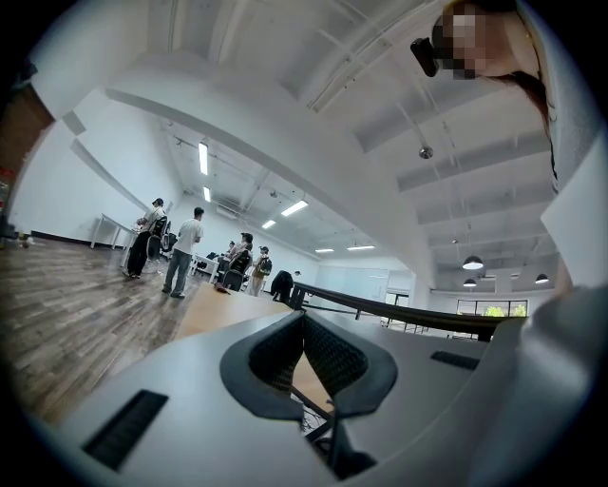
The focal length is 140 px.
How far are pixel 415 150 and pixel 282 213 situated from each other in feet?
12.158

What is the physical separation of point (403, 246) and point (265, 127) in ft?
12.319

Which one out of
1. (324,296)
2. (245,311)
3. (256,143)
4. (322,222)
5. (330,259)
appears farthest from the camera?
(330,259)

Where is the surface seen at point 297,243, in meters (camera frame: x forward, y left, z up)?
(6.059, 0.263, -0.042)

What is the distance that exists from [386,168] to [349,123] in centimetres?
139.3

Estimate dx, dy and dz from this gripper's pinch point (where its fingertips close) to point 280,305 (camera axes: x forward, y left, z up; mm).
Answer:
(1173, 228, -551)

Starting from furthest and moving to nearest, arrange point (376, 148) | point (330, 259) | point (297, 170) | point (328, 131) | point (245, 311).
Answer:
point (330, 259)
point (376, 148)
point (328, 131)
point (297, 170)
point (245, 311)

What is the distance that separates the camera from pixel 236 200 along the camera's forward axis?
5.326 metres

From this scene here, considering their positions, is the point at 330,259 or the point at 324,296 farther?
the point at 330,259

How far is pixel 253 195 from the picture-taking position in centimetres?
475.0

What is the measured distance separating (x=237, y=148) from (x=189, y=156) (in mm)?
3373

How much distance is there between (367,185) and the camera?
2.422 m

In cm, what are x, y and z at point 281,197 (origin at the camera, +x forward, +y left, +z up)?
(472.3, 75.9, 152.1)

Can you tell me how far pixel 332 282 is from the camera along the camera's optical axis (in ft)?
19.503

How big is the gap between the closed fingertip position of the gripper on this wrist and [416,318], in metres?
0.753

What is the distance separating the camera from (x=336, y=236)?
6103mm

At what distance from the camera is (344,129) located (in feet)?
7.153

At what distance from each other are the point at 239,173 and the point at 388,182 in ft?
12.979

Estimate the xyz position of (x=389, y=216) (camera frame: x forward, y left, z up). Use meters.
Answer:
(2.838, -1.878, 0.561)

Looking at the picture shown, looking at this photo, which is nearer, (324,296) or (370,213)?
(324,296)

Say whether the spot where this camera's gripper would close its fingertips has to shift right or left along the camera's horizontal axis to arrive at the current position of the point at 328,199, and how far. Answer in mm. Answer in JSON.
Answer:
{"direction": "right", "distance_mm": 339}

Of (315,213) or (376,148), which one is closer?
(376,148)

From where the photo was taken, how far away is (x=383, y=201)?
2708 mm

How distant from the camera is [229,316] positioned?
599 millimetres

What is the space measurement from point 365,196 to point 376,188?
0.491 metres

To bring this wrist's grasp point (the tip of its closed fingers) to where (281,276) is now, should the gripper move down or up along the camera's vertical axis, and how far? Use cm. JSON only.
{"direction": "down", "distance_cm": 70.0}

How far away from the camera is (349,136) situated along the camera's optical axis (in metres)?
2.234
